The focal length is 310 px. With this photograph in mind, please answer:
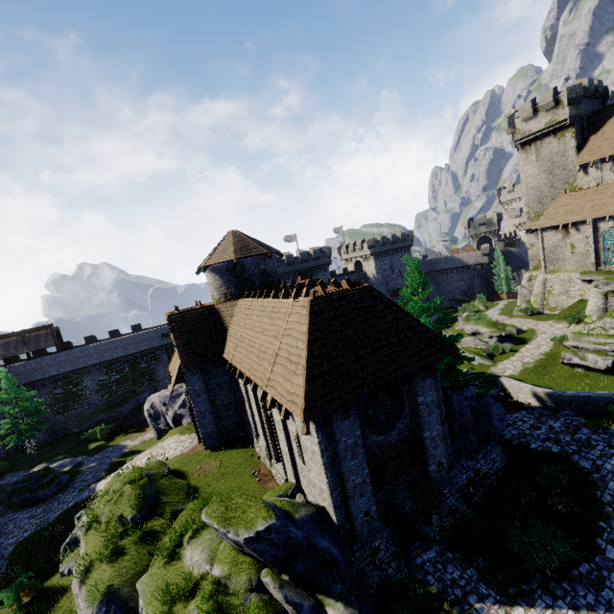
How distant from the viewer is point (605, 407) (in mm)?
16031

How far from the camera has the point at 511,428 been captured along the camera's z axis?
52.3ft

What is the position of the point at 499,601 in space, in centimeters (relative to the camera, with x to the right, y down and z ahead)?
(641, 980, 1023)

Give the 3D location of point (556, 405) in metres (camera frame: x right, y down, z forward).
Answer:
(13.94, 5.49, 17.12)

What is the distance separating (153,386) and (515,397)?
43.9 m

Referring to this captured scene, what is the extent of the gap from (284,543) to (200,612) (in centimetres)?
318

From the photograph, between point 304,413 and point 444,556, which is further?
point 444,556

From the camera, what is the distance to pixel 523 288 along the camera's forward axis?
4056 centimetres

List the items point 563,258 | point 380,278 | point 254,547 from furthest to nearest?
point 380,278, point 563,258, point 254,547

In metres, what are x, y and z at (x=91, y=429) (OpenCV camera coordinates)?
(-25.52, 14.49, 36.38)

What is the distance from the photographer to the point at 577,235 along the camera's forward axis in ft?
112

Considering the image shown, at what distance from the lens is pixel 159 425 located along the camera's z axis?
1042 inches

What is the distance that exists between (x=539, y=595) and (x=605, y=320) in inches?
862

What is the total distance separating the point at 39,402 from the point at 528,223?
62.5 m

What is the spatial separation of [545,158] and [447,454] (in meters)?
41.3

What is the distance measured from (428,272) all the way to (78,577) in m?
66.8

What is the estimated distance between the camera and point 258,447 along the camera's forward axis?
18.4 meters

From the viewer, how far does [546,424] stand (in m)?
15.7

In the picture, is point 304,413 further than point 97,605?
No

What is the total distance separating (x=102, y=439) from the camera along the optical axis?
115ft

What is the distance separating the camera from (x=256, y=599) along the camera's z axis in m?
9.27

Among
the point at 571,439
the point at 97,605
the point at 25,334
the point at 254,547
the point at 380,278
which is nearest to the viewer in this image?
the point at 254,547

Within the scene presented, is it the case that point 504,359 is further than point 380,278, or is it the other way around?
point 380,278
